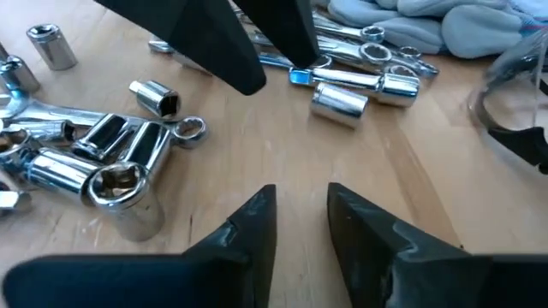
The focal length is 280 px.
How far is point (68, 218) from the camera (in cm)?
10.3
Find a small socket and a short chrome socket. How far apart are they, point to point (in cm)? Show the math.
Small socket: pixel (156, 97), depth ≈ 13.2 cm
Short chrome socket: pixel (337, 102), depth ≈ 13.9 cm
Difference in the image plane ≈ 8.8 cm
Depth difference = 13.9 - 13.2 = 0.7 cm
Total distance = √(difference in the image plane² + depth difference²) = √(8.8² + 0.7²) = 8.8 cm
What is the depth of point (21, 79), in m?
0.14
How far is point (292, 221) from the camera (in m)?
0.11
